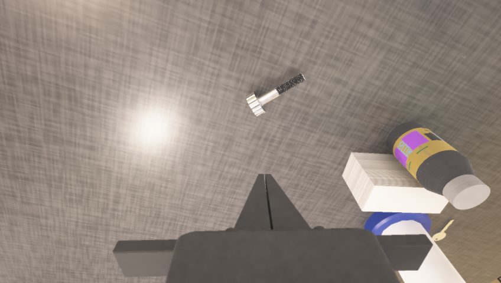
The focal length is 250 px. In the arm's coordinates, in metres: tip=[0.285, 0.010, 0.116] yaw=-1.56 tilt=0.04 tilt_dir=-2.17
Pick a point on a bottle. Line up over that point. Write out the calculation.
Bottle: pixel (436, 165)
Going straight down, the gripper lands at: (253, 108)
Offset right in the picture ≈ 0.166 m
Offset up in the picture ≈ -0.042 m
Picture right, in the arm's axes = (cos(yaw), sin(yaw)) = (cos(-1.56), sin(-1.56)) = (0.011, -1.000)
Picture up, in the arm's axes = (-sin(yaw), cos(yaw)) = (1.000, 0.011)
Move = offset right × picture right + offset up × picture up = 0.166 × (0.011, -1.000) + (-0.042) × (1.000, 0.011) = (-0.040, -0.166) m
Target = tip + move = (0.285, 0.010) + (-0.040, -0.166) = (0.245, -0.156) m
Distance to move = √((-0.040)² + (-0.166)²) = 0.171 m
Lined up before the move (within 0.02 m)? 0.171 ≥ 0.02, so no
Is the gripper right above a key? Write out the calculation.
Key: pixel (441, 233)
Going straight down, the gripper lands at: (253, 108)
Offset right in the picture ≈ 0.302 m
Offset up in the picture ≈ -0.240 m
Picture right, in the arm's axes = (cos(yaw), sin(yaw)) = (cos(-1.56), sin(-1.56)) = (0.011, -1.000)
Picture up, in the arm's axes = (-sin(yaw), cos(yaw)) = (1.000, 0.011)
Move = offset right × picture right + offset up × picture up = 0.302 × (0.011, -1.000) + (-0.240) × (1.000, 0.011) = (-0.237, -0.305) m
Target = tip + move = (0.285, 0.010) + (-0.237, -0.305) = (0.048, -0.295) m
Distance to move = √((-0.237)² + (-0.305)²) = 0.386 m
Lined up (within 0.02 m)? 0.386 ≥ 0.02, so no
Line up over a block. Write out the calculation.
Block: pixel (388, 186)
Going straight down, the gripper lands at: (253, 108)
Offset right in the picture ≈ 0.135 m
Offset up in the picture ≈ -0.075 m
Picture right, in the arm's axes = (cos(yaw), sin(yaw)) = (cos(-1.56), sin(-1.56)) = (0.011, -1.000)
Picture up, in the arm's axes = (-sin(yaw), cos(yaw)) = (1.000, 0.011)
Move = offset right × picture right + offset up × picture up = 0.135 × (0.011, -1.000) + (-0.075) × (1.000, 0.011) = (-0.074, -0.136) m
Target = tip + move = (0.285, 0.010) + (-0.074, -0.136) = (0.211, -0.126) m
Distance to move = √((-0.074)² + (-0.136)²) = 0.155 m
Lined up before the move (within 0.02 m)? 0.155 ≥ 0.02, so no
